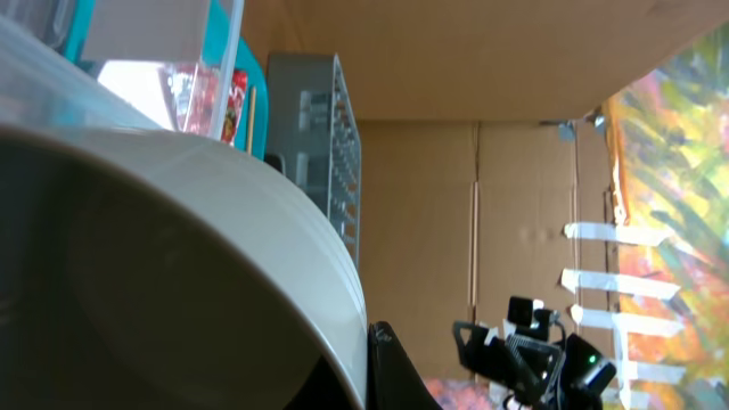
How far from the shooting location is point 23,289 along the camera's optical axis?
10.1cm

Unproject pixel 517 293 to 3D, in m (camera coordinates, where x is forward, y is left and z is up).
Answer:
(1.113, -0.459, -0.263)

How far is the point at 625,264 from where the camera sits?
1.12 meters

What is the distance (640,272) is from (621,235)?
0.12m

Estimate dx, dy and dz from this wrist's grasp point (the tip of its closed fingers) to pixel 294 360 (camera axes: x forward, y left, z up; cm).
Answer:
(1.7, 2.1, -1.3)

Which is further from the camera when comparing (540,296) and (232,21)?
(540,296)

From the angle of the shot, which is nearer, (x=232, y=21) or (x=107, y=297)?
(x=107, y=297)

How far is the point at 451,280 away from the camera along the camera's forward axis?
3.672 ft

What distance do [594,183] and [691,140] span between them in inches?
14.07

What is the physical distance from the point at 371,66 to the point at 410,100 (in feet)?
0.73

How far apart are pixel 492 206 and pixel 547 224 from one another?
0.18 metres

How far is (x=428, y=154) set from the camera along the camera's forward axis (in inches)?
46.43

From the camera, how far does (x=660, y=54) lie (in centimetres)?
78.3

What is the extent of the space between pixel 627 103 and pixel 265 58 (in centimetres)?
119.7

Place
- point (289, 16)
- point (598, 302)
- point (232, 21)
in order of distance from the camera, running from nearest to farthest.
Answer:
point (232, 21) < point (289, 16) < point (598, 302)

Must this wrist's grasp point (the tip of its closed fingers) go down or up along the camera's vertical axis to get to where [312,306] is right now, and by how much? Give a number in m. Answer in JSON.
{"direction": "up", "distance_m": 0.017}

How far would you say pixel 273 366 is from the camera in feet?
0.38

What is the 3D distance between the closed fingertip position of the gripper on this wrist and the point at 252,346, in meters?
0.04

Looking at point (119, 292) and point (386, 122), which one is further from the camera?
point (386, 122)

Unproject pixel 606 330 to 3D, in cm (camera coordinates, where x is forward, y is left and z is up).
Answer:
(110.0, -72.3, -37.4)

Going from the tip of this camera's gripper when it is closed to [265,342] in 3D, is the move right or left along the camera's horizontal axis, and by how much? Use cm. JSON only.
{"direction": "left", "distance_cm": 2.9}

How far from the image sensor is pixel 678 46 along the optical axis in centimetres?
75.4

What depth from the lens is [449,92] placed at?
98.0 cm

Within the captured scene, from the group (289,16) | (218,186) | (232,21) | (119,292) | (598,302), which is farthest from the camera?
(598,302)

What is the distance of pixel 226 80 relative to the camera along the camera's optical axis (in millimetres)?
184

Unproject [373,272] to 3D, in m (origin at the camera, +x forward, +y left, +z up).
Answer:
(1.120, -0.022, -0.201)

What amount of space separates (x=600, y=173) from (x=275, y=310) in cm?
131.5
